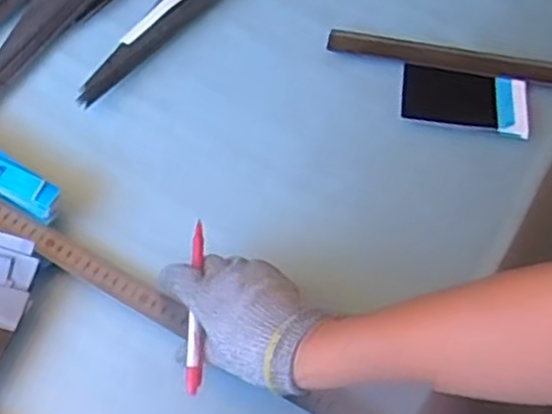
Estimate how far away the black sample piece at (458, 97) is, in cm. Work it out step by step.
Endpoints: (402, 90), (529, 111)
Real size ≈ 12.9 cm
Apparent size = sqrt((529 - 402)^2 + (111 - 90)^2) = 129 px
Focal length ≈ 720 px
Distance = focal length * real size / apparent size = 720 * 12.9 / 129 = 72.0 cm
